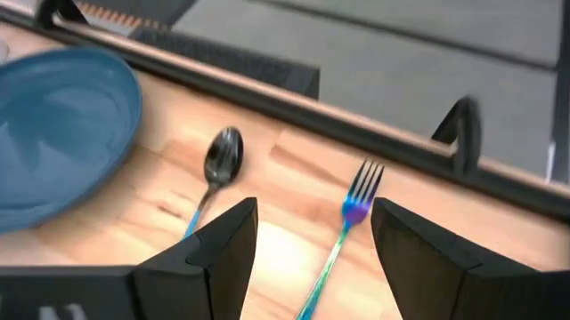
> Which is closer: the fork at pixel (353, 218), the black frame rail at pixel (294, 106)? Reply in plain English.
Pretty sure it's the fork.
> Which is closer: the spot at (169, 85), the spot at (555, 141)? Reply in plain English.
Pretty sure it's the spot at (169, 85).
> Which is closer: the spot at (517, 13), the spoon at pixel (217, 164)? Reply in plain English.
Pretty sure it's the spoon at pixel (217, 164).
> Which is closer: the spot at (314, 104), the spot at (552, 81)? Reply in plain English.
Pretty sure it's the spot at (314, 104).
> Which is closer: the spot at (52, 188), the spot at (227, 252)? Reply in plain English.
Pretty sure it's the spot at (227, 252).
